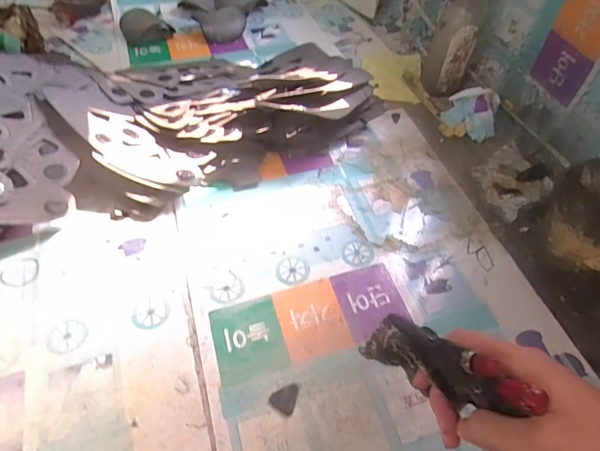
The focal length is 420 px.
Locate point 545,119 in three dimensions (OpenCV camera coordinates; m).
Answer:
(0.381, -0.163, 0.628)

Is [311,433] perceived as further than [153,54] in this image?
No

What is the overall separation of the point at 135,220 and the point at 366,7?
2.226ft

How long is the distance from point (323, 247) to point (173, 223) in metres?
0.198

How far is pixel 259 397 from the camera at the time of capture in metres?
0.417

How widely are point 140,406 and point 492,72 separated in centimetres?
72.0

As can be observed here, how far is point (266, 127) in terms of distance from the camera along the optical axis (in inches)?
23.05

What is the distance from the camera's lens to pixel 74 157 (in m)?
0.534

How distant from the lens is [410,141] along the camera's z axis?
65.0 cm

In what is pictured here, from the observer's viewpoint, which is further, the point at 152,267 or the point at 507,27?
the point at 507,27

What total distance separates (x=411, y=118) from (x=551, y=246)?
308 mm

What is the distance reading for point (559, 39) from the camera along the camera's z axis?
1.882 ft

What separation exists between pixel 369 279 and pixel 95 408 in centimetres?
31.1

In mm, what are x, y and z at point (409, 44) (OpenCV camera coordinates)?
(227, -373, 846)

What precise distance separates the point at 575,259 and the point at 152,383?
0.484 metres

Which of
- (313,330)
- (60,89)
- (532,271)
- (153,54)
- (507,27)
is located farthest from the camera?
(153,54)

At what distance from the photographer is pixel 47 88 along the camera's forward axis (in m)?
0.566

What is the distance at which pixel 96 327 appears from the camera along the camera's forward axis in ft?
1.508

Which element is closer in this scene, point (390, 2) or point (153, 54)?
point (153, 54)

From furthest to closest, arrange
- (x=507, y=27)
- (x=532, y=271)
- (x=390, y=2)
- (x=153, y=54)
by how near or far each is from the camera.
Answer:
(x=390, y=2), (x=153, y=54), (x=507, y=27), (x=532, y=271)

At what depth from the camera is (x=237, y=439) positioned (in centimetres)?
39.6

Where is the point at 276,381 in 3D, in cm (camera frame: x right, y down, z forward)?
(-2.3, 15.7, 42.7)

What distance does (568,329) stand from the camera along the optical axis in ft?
1.528
